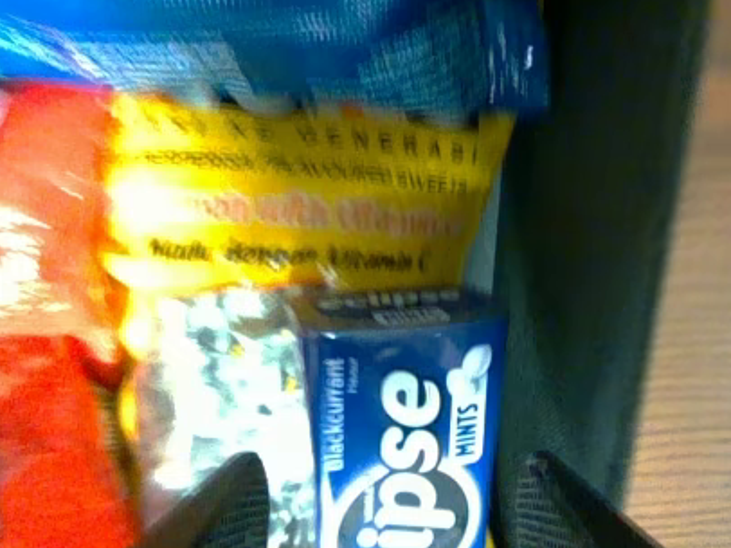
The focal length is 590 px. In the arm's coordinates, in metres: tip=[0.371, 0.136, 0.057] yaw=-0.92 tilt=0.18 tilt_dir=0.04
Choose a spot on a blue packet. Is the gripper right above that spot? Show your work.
Blue packet: at (402, 347)
Where the gripper would land: (381, 469)
Offset right in the picture ~ 0.003 m
Offset up in the picture ~ 0.023 m
Picture right, in the arm's axes = (cos(yaw), sin(yaw)) = (cos(-0.92), sin(-0.92)) = (0.606, -0.796)
Picture up, in the arm's axes = (-sin(yaw), cos(yaw)) = (0.796, 0.606)
Move = offset right * picture right + offset up * picture up = 0.003 * (0.606, -0.796) + 0.023 * (0.796, 0.606) = (0.020, 0.012) m
New position = tip + move = (0.371, 0.136) + (0.020, 0.012) = (0.391, 0.148) m
Distance to move = sqrt(0.020**2 + 0.012**2) = 0.023 m
Lined up (within 0.02 m)? 0.023 >= 0.02, so no
